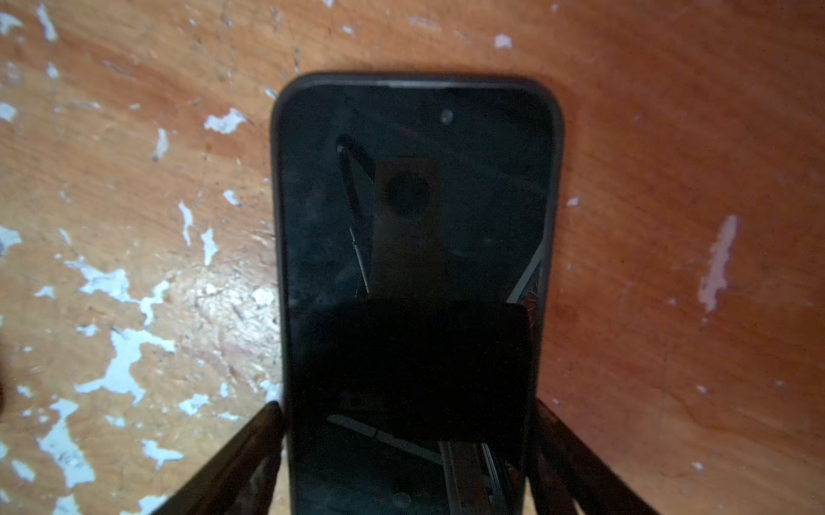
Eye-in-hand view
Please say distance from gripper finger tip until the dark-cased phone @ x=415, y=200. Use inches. 2.6 inches.
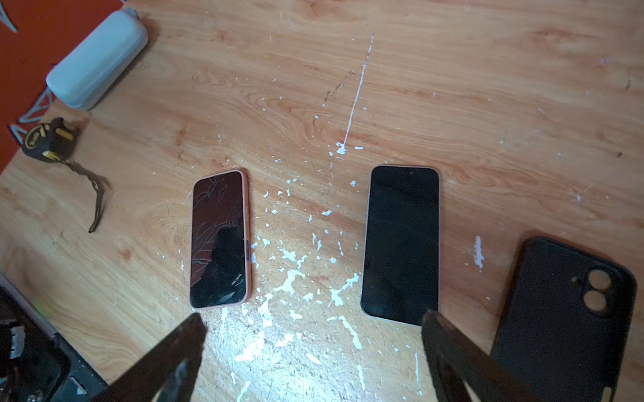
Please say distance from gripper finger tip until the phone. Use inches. 6.2 inches.
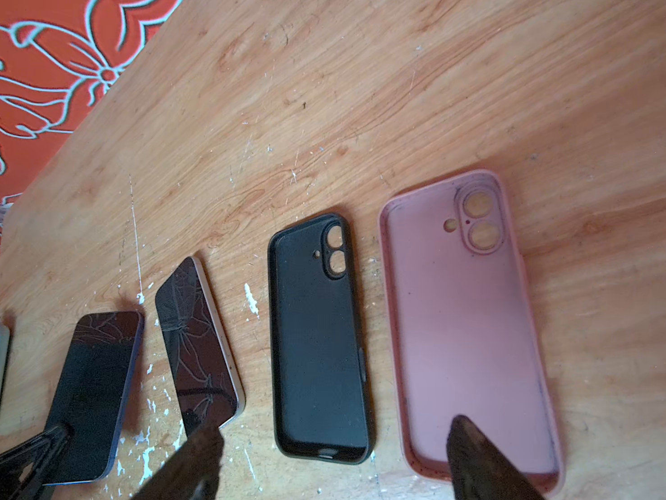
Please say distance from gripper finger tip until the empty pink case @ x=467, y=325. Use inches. 4.0 inches.
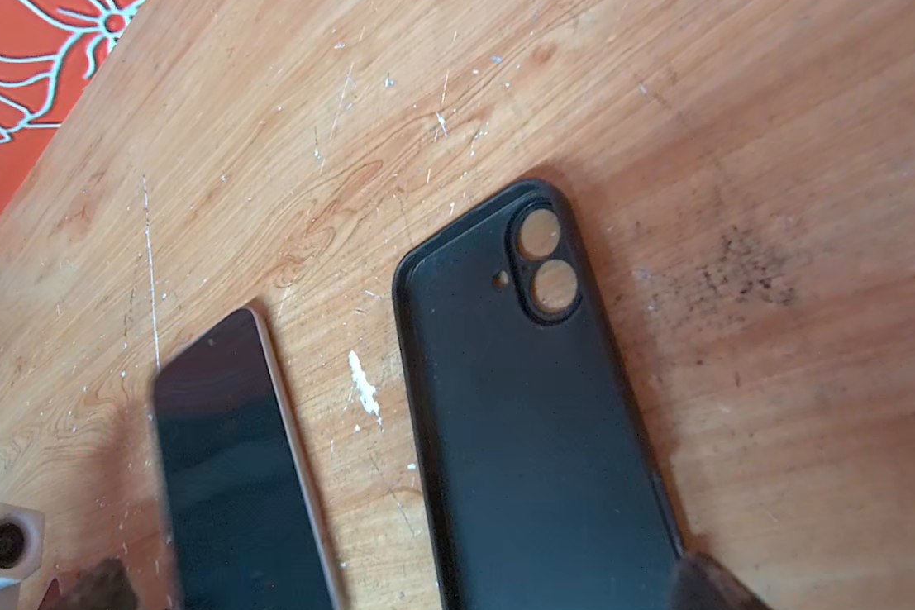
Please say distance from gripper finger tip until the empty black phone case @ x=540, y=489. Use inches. 3.0 inches.
